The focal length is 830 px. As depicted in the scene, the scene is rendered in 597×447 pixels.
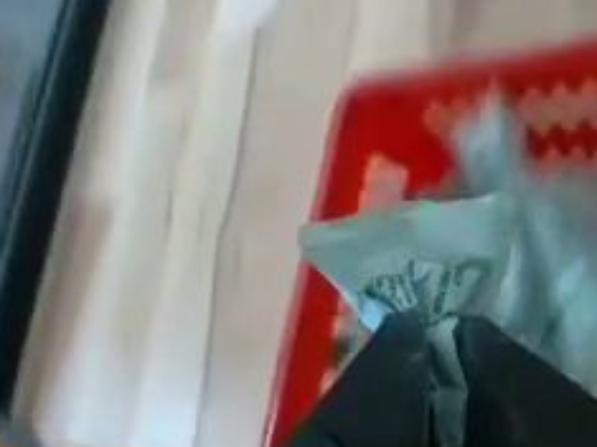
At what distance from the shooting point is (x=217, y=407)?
293 mm

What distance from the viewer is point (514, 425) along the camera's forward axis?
0.073 m

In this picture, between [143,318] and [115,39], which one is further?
[115,39]

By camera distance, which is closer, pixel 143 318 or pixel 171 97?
pixel 143 318

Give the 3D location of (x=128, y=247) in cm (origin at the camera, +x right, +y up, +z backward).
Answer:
(-7.3, -1.0, -36.4)

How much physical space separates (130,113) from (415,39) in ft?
0.549

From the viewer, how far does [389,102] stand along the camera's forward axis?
0.206 metres

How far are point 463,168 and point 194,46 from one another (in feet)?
0.692

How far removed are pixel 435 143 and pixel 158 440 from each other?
16.4 cm

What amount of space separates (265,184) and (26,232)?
152mm

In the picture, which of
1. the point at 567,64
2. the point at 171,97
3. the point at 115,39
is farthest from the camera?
the point at 115,39

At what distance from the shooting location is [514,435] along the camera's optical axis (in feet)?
0.236

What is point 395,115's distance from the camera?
0.686ft

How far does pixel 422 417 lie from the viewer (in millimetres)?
77

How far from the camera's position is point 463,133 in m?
0.196

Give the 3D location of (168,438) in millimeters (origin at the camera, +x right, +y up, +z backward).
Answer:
(-46, -78, -305)

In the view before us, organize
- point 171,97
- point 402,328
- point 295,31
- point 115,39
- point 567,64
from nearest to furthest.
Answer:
1. point 402,328
2. point 567,64
3. point 295,31
4. point 171,97
5. point 115,39

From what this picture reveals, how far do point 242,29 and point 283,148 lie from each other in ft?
0.239

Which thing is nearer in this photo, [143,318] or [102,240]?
[143,318]

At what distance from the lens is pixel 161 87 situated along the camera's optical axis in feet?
1.272

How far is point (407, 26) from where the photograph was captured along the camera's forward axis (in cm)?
28.7

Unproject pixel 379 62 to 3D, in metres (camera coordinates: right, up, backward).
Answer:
(0.029, 0.058, -0.291)

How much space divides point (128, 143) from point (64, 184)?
0.163 ft
